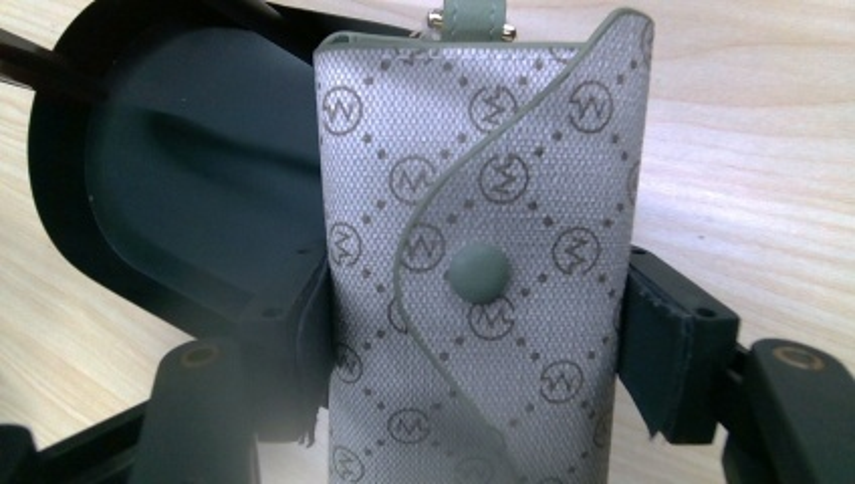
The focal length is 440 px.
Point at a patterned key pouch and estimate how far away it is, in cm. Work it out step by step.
Position in the image: (482, 134)
Opposite edges: (329, 247), (628, 247)
Apparent size = 628 - 329 = 299 px
Actual size ~ 5.3 cm
Depth = focal length * actual size / apparent size = 440 * 5.3 / 299 = 7.8 cm
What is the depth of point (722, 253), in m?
0.160
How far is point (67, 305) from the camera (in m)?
0.268
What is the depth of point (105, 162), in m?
0.260
